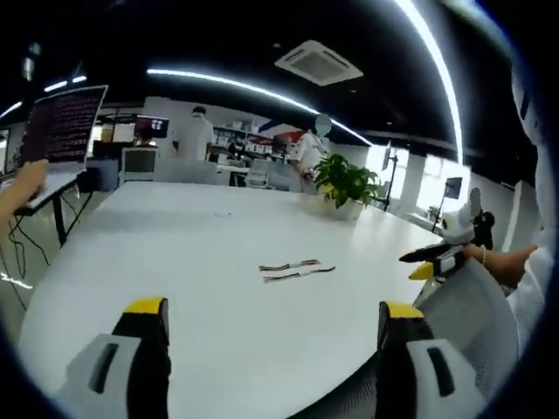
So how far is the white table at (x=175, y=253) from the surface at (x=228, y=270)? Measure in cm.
~12.1 centimetres
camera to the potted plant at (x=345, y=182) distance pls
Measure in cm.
The potted plant at (x=345, y=182) sits about 83.6 centimetres away.
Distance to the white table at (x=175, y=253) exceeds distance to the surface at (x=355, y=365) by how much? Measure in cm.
My estimate is 16.9 centimetres.
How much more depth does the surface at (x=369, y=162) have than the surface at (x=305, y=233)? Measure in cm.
Around 438.4 centimetres deeper.
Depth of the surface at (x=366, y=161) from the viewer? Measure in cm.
Estimated at 509.5 centimetres.
